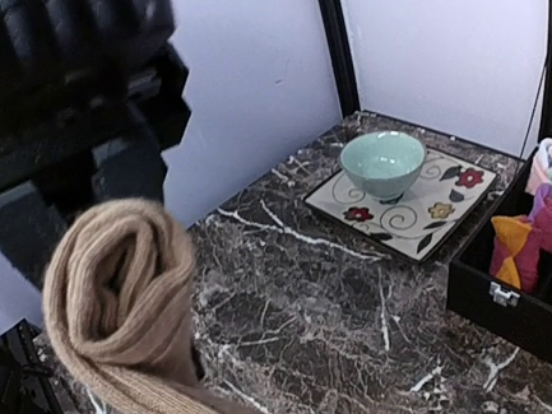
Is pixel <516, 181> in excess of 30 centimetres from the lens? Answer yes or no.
yes
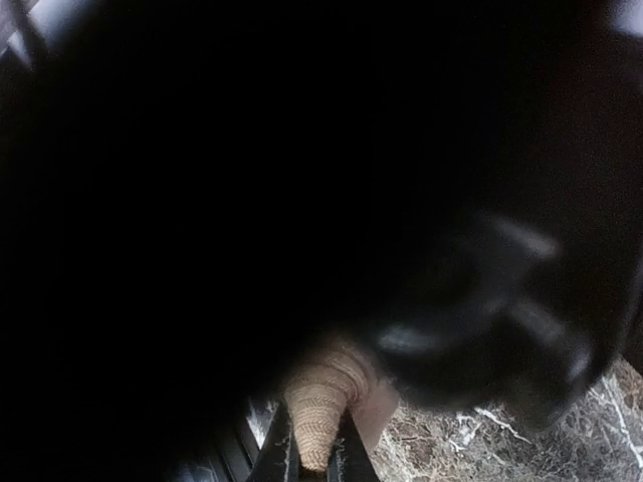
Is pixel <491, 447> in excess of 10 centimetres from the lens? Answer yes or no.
yes
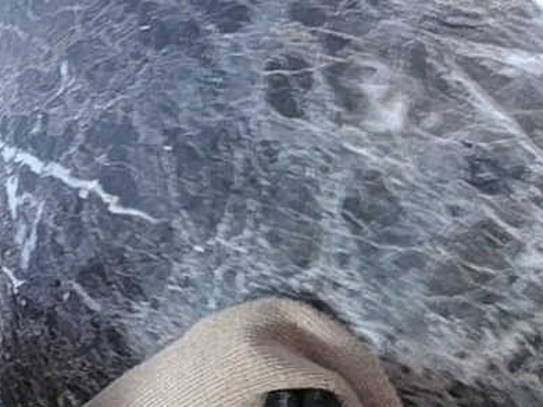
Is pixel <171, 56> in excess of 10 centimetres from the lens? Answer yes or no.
yes
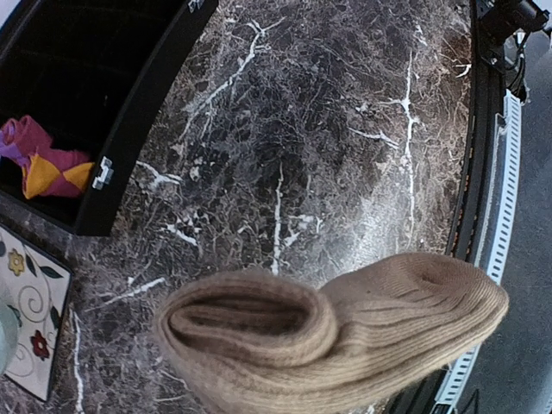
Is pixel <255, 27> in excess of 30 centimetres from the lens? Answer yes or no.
yes
